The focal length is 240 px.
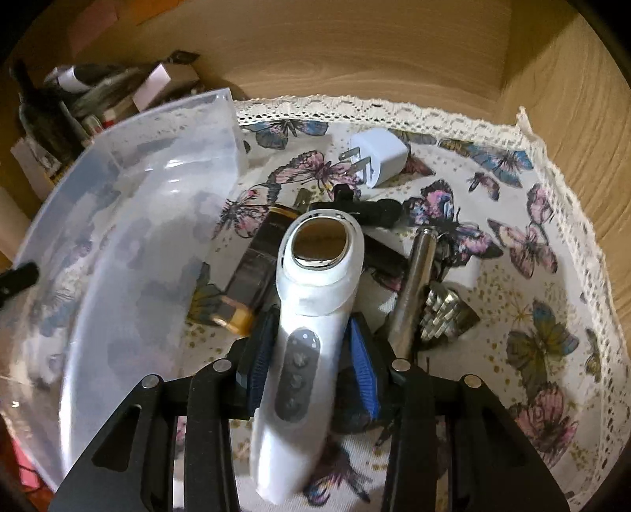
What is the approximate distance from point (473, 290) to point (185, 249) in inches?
7.71

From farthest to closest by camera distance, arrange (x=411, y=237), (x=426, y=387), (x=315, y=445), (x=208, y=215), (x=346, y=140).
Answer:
(x=346, y=140) > (x=208, y=215) > (x=411, y=237) > (x=315, y=445) > (x=426, y=387)

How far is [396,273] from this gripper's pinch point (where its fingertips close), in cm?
5.8

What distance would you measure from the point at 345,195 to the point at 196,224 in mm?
112

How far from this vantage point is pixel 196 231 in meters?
0.17

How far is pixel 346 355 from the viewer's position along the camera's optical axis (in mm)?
115

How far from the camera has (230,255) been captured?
0.505 feet

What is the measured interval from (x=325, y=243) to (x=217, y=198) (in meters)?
0.12

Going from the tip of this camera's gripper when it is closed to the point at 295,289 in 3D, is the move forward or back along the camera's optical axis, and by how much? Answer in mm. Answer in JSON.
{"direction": "back", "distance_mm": 28}

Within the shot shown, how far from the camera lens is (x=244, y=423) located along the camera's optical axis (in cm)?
10.0

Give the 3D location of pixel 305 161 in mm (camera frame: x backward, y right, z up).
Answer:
(-199, -3, 86)

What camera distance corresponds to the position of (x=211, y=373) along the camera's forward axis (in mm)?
72

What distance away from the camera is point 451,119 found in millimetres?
200

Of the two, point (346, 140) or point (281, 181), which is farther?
point (346, 140)

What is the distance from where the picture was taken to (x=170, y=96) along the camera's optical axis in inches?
9.11

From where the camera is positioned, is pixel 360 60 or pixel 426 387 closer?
pixel 426 387

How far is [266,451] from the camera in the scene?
0.08 m

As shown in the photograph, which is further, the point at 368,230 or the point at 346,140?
the point at 346,140

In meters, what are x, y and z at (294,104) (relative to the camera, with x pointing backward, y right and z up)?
(-0.225, -0.015, 0.170)

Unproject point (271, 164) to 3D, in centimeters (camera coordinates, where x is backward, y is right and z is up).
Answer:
(-20.0, -3.2, 8.4)

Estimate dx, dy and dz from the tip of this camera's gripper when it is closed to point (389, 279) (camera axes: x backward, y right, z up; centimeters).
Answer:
(-0.8, 4.6, 2.6)

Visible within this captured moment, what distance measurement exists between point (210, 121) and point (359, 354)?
0.630 feet

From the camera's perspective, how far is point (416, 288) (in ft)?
0.39

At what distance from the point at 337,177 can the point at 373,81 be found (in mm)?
193

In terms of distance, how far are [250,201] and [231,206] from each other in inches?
0.60

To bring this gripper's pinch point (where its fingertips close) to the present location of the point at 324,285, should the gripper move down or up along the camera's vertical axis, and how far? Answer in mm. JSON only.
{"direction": "up", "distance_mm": 27}

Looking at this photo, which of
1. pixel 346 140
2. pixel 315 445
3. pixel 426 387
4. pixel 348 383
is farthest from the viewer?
pixel 346 140
